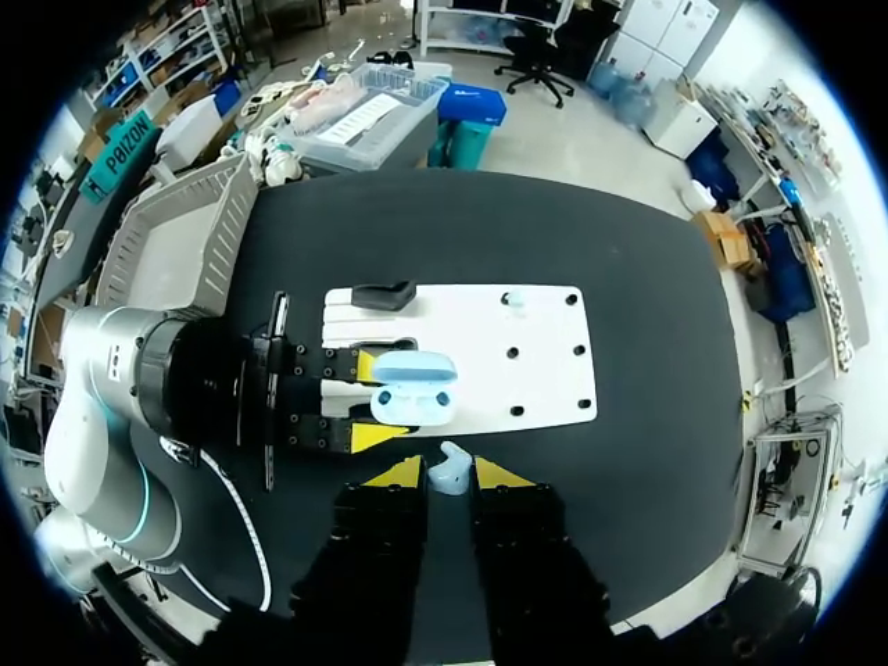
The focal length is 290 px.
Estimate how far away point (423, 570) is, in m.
0.26
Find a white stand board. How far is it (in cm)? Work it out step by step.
Position in the image: (464, 322)
Opposite edges: (456, 285), (461, 433)
Apparent size = √((461 - 456)² + (433 - 285)²) = 148 px
Physical size ≈ 15.8 cm
Depth = focal length × physical size / apparent size = 290 × 15.8 / 148 = 31.0 cm
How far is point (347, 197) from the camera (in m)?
0.34
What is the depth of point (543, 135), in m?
1.43
